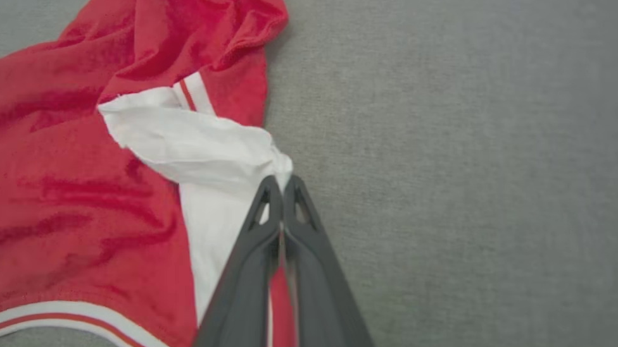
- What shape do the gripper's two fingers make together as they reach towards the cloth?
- They taper together into a narrow point, like an upside-down V.
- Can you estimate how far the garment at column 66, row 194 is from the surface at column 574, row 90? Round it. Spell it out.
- Thirty-three centimetres
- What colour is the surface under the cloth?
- The surface is grey.
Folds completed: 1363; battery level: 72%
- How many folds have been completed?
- 1363 folds
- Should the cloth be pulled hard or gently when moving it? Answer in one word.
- Gently
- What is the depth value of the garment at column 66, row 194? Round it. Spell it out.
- Seventeen centimetres
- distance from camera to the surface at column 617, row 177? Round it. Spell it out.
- Nineteen centimetres
